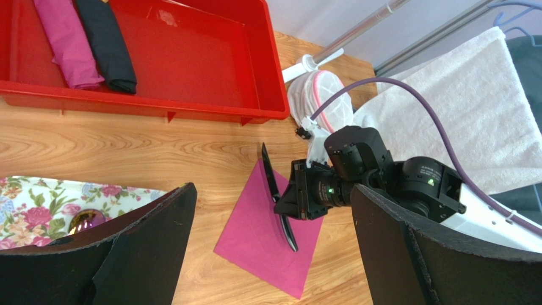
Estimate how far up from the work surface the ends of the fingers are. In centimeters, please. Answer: 33.4 centimetres
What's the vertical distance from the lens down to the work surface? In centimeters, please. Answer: 45.4 centimetres
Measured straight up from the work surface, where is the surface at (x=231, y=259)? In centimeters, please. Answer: 0.0 centimetres
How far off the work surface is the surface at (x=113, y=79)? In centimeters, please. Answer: 3.4 centimetres
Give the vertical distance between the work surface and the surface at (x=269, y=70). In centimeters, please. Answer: 5.7 centimetres
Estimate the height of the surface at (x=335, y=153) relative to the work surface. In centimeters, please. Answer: 22.7 centimetres
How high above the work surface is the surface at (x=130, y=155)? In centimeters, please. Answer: 0.0 centimetres
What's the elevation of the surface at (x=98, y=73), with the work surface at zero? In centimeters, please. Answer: 2.1 centimetres
